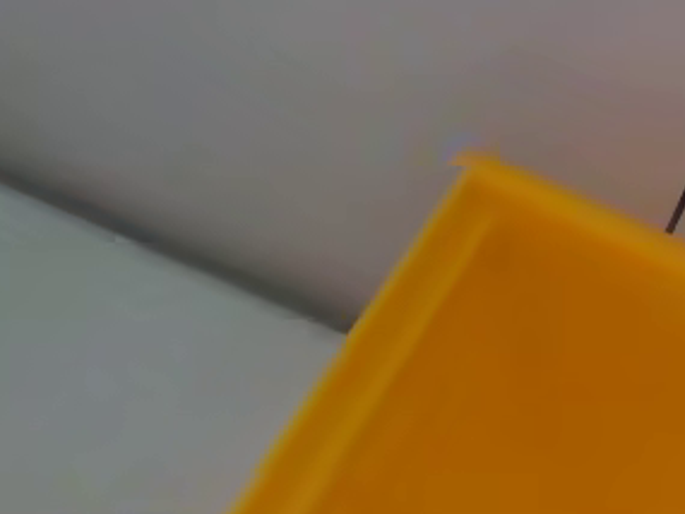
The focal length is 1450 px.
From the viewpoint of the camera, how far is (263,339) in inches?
16.00

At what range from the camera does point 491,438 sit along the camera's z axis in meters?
0.340

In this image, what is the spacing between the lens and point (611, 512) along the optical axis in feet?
1.120

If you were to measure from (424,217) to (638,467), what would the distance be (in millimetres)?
87

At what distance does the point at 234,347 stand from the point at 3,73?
0.328 ft

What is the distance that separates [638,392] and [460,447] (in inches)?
1.89

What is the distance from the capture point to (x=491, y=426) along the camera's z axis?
33.7 centimetres

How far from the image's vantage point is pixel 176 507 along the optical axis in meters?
0.369

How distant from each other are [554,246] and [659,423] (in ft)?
0.165

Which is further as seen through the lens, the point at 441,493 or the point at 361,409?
the point at 441,493

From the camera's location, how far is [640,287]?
292mm

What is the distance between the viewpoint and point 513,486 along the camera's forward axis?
0.350m

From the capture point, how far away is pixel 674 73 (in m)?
0.311

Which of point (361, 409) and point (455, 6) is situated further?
point (455, 6)

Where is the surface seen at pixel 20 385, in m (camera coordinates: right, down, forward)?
(-0.087, 0.035, 0.387)

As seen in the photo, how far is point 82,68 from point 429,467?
143 mm

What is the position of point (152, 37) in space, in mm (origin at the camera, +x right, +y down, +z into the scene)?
(-48, -56, 367)

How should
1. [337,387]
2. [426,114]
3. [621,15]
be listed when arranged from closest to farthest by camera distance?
[337,387], [621,15], [426,114]

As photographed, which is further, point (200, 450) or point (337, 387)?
point (200, 450)

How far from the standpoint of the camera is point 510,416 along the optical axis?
33.4 centimetres

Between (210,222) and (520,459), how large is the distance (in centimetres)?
11.9

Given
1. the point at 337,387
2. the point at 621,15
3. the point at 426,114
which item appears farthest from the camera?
the point at 426,114

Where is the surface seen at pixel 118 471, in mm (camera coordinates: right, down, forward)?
(-58, 56, 373)
